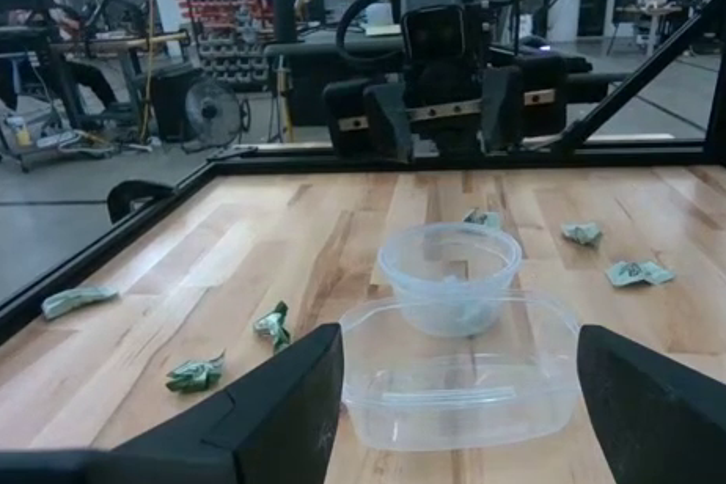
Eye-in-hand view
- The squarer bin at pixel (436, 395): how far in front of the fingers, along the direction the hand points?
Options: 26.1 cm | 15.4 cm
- 15.4 cm
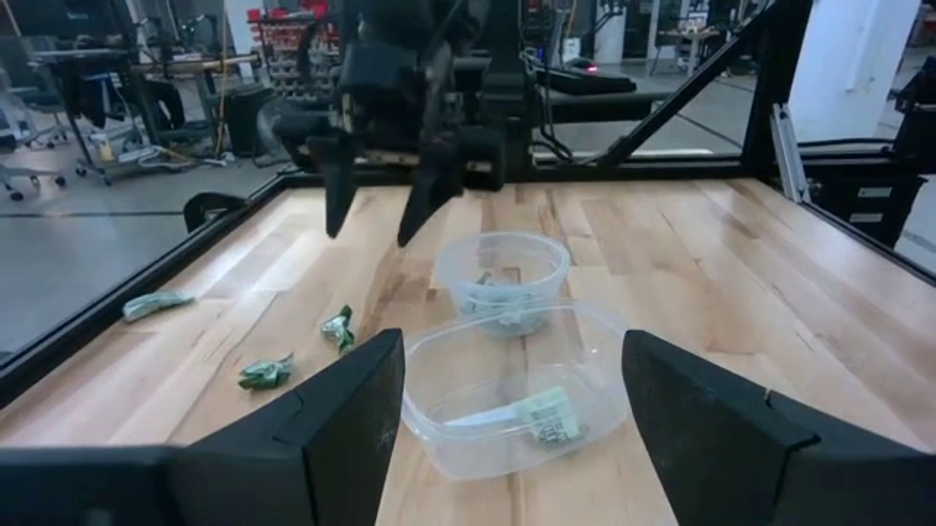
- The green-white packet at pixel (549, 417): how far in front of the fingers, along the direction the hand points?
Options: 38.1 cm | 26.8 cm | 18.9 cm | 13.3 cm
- 13.3 cm
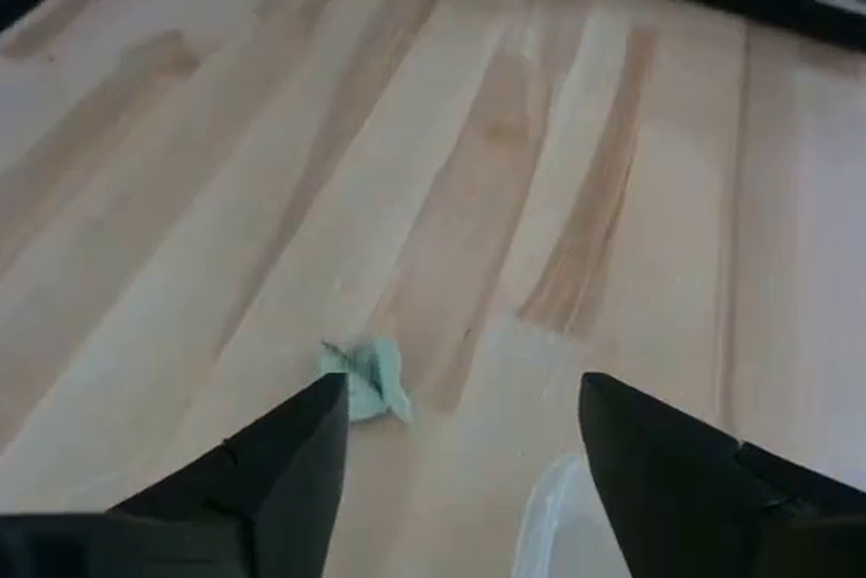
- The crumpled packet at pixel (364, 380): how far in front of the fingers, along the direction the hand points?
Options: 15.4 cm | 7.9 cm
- 7.9 cm
